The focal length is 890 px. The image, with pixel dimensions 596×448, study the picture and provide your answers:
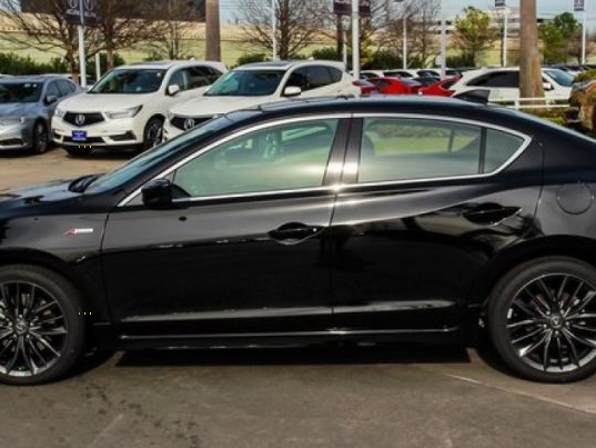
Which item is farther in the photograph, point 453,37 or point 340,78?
point 453,37

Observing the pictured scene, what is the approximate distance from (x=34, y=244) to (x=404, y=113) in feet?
7.34

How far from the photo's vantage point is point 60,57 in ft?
166

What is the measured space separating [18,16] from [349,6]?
100 ft

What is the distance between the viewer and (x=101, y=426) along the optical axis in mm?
4589

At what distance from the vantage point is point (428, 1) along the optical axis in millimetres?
63503

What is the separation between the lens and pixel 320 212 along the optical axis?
4.95 metres

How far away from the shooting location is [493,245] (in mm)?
4953

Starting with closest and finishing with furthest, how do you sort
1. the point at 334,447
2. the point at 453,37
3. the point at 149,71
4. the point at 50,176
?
1. the point at 334,447
2. the point at 50,176
3. the point at 149,71
4. the point at 453,37

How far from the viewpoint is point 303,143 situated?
5.11 meters

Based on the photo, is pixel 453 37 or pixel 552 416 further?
pixel 453 37

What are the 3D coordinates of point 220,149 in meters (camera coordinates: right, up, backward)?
(-0.45, 0.43, -5.11)

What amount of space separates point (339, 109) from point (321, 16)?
159 ft

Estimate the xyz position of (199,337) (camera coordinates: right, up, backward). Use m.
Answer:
(-0.56, -0.64, -5.03)

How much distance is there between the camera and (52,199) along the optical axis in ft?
17.2

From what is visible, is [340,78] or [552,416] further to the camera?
[340,78]

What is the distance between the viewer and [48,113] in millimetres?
18960

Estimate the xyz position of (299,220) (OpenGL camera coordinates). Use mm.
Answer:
(6, 18, -4930)

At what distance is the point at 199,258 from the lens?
16.2ft

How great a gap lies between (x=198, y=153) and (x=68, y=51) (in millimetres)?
42504

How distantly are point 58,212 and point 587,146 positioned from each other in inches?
121

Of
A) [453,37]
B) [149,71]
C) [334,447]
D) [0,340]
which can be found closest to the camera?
[334,447]

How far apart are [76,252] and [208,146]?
3.15 ft
